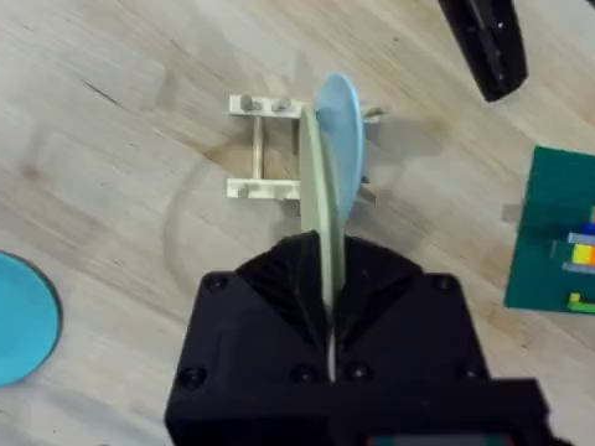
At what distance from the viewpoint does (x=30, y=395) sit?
15.81 inches

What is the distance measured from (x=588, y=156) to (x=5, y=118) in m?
0.515

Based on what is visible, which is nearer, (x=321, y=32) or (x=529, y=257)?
(x=321, y=32)

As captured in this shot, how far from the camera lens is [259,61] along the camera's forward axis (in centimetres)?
37.9

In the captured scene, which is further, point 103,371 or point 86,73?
point 103,371

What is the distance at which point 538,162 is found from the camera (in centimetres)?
42.2

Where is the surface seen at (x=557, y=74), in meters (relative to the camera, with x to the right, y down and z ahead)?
(0.246, -0.141, 0.413)

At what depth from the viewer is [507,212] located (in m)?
0.428

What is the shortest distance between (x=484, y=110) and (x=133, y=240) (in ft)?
1.093

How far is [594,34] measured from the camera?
411mm

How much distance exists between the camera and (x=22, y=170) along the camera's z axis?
37.2cm

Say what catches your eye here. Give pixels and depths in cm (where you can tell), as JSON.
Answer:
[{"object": "dish rack", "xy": [259, 148], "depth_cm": 38.2}, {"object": "cream plate", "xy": [316, 186]}]

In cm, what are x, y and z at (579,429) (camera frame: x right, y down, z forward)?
(30.8, 22.6, 47.8)

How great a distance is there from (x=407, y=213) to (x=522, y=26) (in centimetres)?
20.2

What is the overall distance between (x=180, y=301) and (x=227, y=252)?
2.34 inches

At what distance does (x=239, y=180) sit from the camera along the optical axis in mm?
379

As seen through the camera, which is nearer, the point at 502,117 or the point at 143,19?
the point at 143,19

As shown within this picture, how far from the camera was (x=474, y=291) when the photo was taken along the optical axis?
0.436 metres
